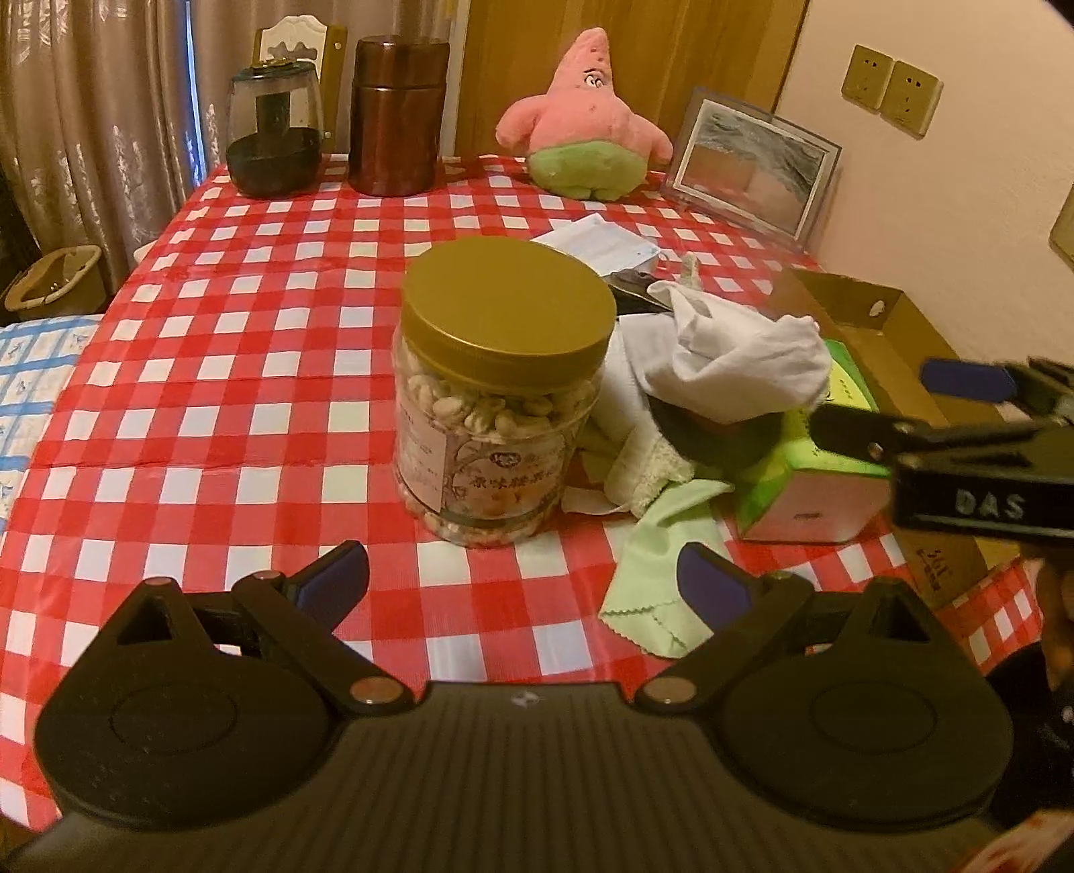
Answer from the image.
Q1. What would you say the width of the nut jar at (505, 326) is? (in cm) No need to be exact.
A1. 9 centimeters.

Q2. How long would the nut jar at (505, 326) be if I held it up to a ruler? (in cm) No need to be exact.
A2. 16 centimeters.

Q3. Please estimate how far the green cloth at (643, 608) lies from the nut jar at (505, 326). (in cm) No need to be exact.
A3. 16 centimeters.

